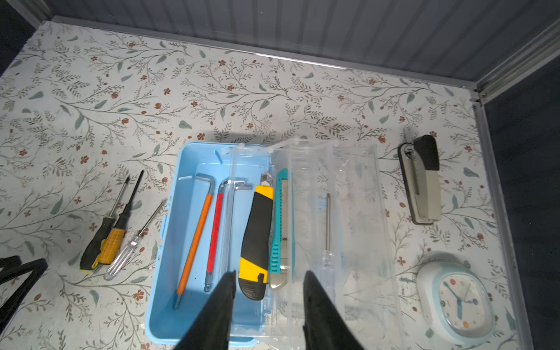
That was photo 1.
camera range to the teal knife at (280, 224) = 28.3 cm.
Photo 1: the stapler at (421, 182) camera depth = 36.2 cm.
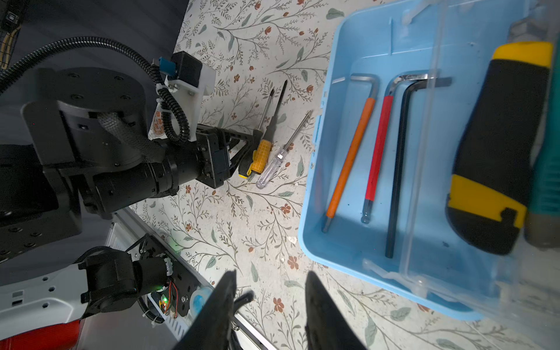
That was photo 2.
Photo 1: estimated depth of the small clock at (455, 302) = 30.5 cm.
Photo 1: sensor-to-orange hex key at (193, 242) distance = 34.3 cm.
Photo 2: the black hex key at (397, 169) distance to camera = 23.6 cm.
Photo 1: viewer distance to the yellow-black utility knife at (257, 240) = 27.0 cm.
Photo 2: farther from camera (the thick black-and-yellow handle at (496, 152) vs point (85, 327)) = Point (85, 327).
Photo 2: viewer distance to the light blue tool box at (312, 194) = 22.6 cm.
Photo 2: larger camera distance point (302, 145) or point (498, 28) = Point (302, 145).
